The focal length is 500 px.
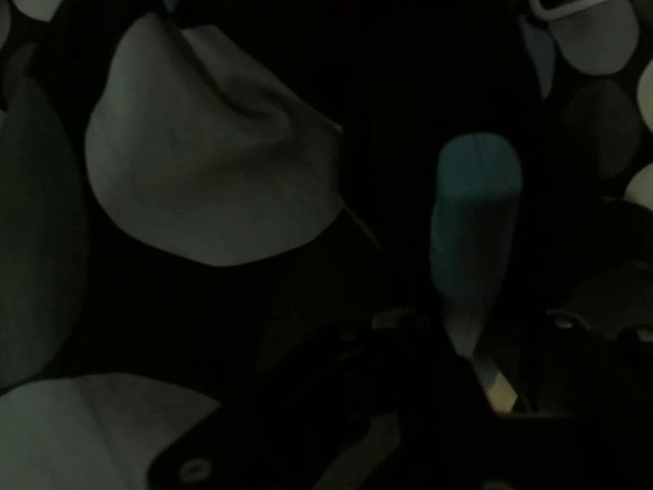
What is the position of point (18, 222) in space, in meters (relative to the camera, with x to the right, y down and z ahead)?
(-0.105, -0.008, 0.181)

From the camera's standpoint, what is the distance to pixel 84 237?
183 mm

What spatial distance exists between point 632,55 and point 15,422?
0.339 metres

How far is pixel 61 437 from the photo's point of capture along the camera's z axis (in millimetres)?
206

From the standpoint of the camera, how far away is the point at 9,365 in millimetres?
197

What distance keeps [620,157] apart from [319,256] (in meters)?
0.190

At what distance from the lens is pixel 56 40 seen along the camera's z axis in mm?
175

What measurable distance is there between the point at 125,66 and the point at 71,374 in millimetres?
113

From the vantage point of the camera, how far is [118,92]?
17.1 centimetres

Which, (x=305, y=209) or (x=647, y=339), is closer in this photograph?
(x=647, y=339)

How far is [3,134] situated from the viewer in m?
0.180

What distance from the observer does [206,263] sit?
191 millimetres

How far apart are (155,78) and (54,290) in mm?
83

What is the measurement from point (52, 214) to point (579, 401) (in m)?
0.172

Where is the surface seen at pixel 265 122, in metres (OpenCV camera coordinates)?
(-0.023, -0.046, 0.191)

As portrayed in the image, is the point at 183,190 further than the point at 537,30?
No

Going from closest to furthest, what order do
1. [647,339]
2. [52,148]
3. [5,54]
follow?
[647,339]
[52,148]
[5,54]

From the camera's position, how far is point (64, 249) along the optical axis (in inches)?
7.20

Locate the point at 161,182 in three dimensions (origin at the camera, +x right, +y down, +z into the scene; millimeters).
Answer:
(-57, -22, 179)

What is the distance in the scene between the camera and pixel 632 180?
0.899ft

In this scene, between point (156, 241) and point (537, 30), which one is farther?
point (537, 30)

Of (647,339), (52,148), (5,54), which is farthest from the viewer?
(5,54)

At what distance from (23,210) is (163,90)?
0.208 feet
